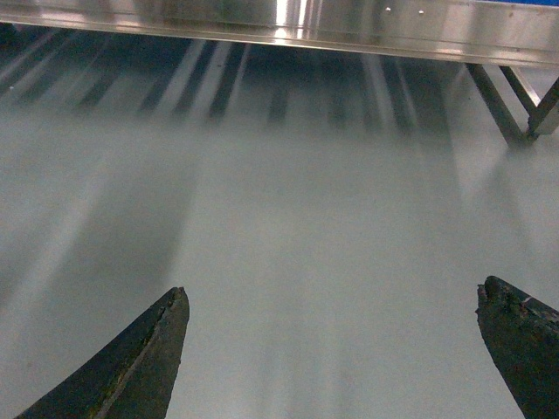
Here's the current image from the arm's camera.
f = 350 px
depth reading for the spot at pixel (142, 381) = 2.9 inches
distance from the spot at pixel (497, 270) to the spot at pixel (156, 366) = 31.8 inches
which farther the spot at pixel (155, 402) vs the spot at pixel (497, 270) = the spot at pixel (497, 270)
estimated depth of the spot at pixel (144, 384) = 2.9 inches
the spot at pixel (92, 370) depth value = 2.6 inches
